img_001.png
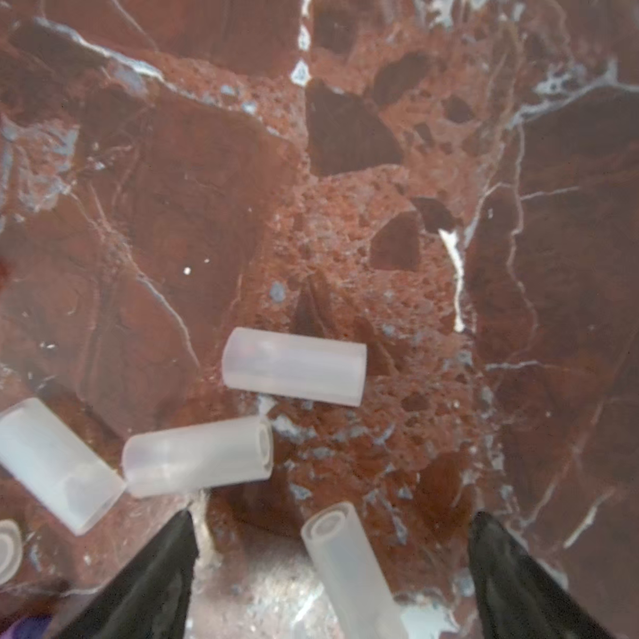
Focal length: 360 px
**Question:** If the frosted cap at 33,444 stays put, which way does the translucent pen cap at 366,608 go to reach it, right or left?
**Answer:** left

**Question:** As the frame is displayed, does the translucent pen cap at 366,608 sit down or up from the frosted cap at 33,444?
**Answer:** down

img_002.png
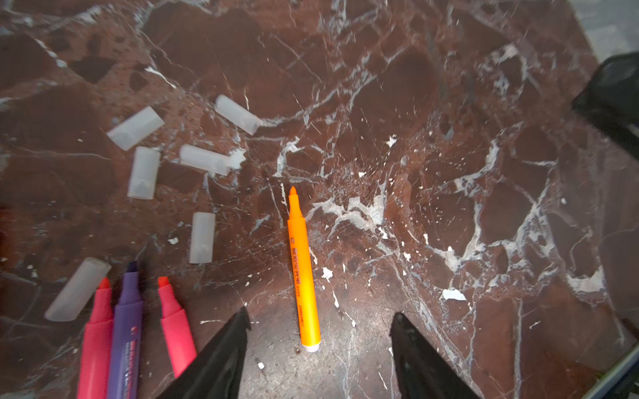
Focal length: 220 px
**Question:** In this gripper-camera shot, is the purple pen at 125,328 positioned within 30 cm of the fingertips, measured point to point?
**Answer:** yes

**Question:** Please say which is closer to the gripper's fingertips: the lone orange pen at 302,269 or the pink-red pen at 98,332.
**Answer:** lone orange pen

